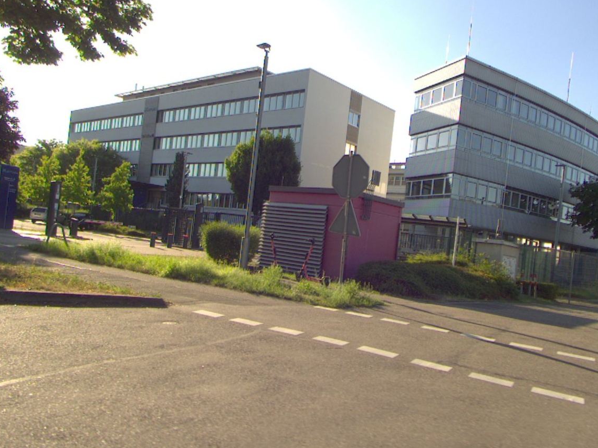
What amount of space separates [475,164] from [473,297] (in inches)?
1038

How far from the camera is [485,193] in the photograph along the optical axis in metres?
41.0

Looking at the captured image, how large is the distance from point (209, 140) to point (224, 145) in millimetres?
3595

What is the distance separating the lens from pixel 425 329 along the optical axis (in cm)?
841

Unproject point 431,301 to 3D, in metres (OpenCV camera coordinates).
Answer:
(3.54, 1.99, 13.72)

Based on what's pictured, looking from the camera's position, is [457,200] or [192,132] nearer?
[457,200]

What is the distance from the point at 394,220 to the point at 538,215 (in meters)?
34.1

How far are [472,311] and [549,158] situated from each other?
1592 inches

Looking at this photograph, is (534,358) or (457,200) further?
(457,200)

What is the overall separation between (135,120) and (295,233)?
67.4 meters

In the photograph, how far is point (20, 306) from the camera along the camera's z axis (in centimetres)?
722

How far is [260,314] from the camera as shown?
27.2 ft

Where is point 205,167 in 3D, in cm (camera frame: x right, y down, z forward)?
(-1183, -691, 6601)

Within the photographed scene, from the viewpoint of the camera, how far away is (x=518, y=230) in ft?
141

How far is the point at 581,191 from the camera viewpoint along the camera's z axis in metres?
45.7

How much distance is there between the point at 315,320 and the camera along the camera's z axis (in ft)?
27.3

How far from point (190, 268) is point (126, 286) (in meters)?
3.19

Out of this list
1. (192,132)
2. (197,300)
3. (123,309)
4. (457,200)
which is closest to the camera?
(123,309)

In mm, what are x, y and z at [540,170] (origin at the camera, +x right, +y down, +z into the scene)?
(20952, -4488, 44935)

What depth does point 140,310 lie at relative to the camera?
7.73m

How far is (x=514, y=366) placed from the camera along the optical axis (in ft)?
21.3

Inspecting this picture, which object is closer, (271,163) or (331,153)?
(271,163)

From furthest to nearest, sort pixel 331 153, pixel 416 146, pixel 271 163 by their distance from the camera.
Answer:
pixel 331 153 → pixel 271 163 → pixel 416 146
